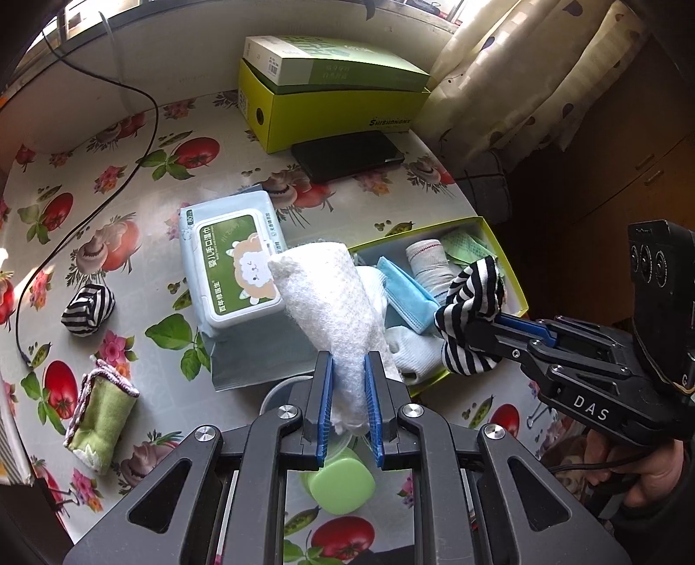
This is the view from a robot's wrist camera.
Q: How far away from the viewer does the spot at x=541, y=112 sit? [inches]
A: 19.8 inches.
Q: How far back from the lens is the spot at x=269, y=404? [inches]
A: 6.8 inches.
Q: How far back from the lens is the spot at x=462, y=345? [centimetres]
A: 16.2 centimetres.
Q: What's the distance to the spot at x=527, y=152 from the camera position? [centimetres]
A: 63.4 centimetres.
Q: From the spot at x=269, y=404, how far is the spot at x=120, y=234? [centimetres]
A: 26.5 centimetres.
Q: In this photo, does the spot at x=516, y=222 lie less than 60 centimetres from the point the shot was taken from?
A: No.
